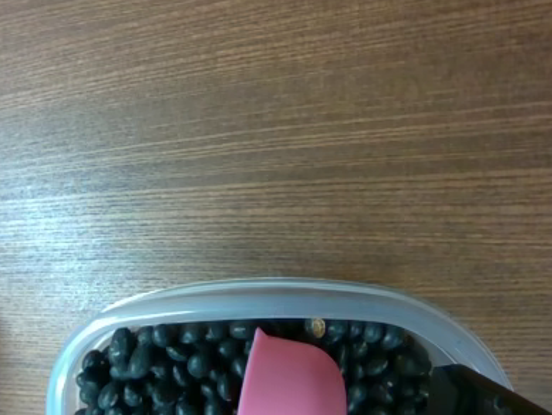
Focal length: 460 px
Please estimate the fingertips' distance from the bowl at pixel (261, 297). About 6 cm.
